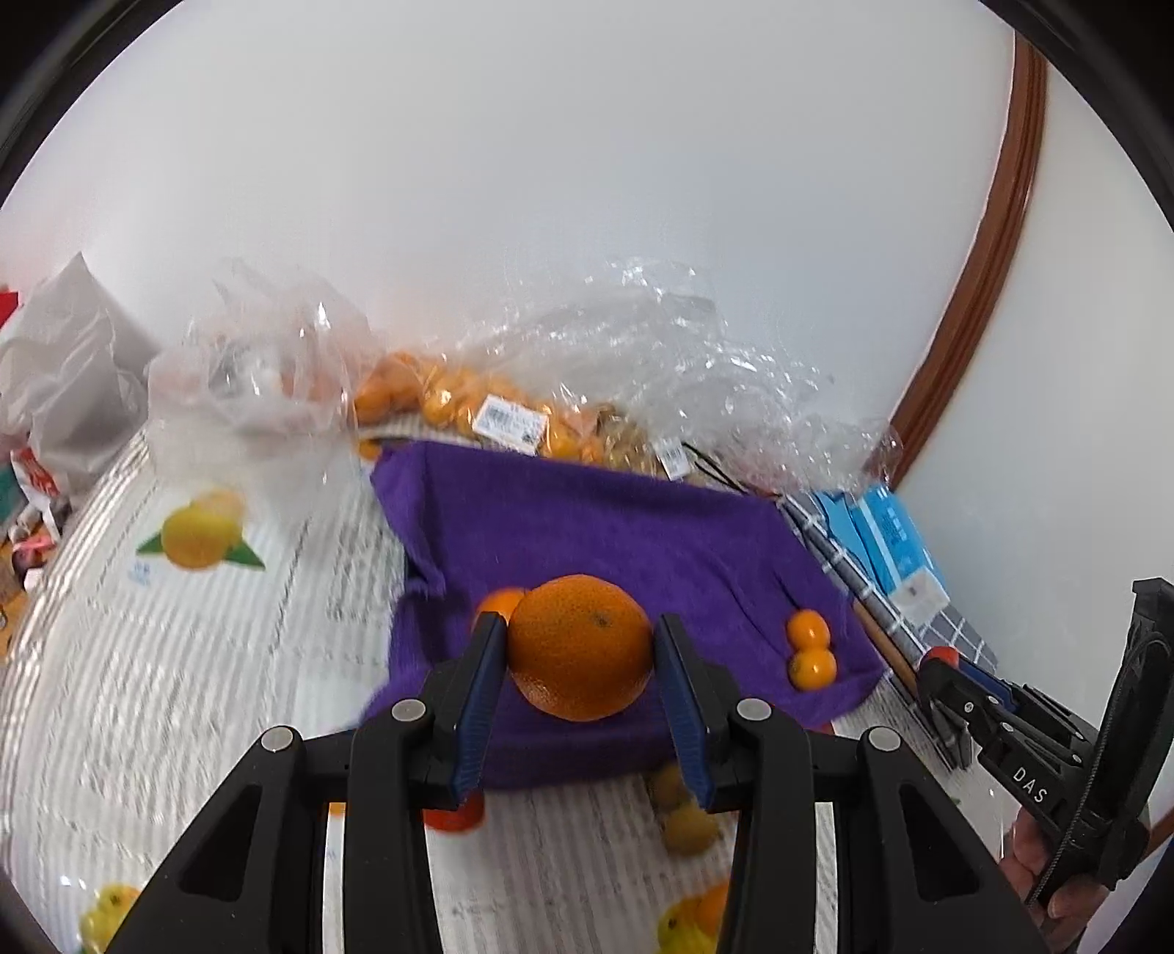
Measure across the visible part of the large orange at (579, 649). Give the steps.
Physical span ≈ 4.1 cm
Edges: (579, 575), (579, 721)
Span in pixels = 721 - 575 = 146 px
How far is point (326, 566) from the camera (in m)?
0.226
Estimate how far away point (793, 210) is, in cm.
40.0
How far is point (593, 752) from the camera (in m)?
0.171
